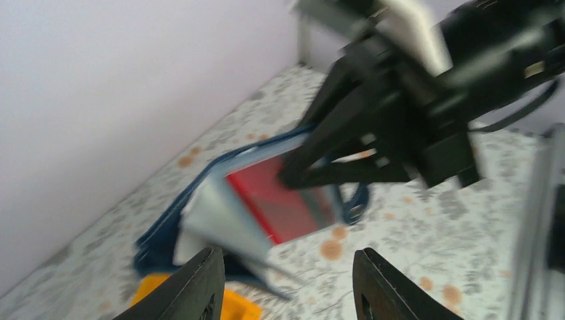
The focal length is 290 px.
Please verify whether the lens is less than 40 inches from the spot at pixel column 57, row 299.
yes
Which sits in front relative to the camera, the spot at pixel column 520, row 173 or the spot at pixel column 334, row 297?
the spot at pixel column 334, row 297
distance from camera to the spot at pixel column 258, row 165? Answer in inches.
approximately 7.2 inches
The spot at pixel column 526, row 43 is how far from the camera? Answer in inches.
approximately 5.1 inches
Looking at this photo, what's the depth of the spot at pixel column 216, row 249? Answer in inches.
approximately 3.4 inches
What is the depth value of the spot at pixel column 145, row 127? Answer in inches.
approximately 24.4 inches
